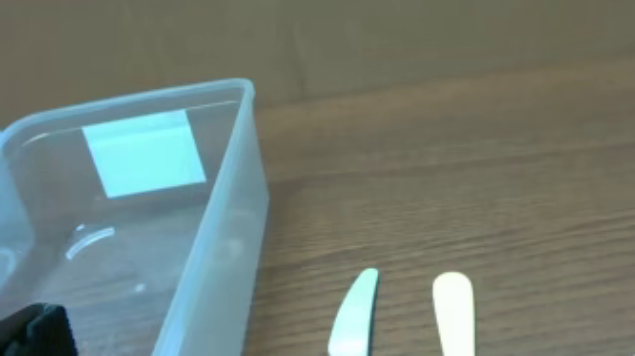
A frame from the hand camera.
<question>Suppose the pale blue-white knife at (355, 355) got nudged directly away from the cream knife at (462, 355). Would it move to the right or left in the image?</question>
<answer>left</answer>
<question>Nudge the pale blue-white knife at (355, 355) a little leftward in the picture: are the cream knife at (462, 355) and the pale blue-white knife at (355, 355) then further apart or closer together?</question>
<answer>further apart</answer>
